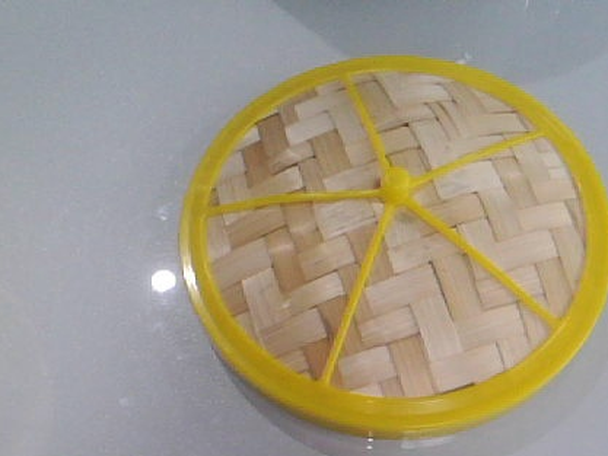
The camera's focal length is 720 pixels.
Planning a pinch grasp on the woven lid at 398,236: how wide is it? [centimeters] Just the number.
21.7
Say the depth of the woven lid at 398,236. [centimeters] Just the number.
34.2
